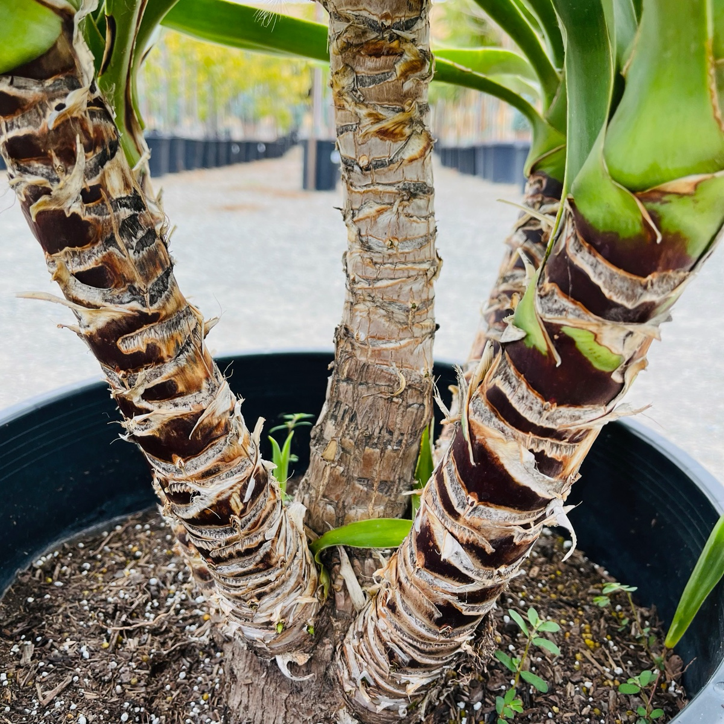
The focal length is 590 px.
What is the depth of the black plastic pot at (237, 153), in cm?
992.2
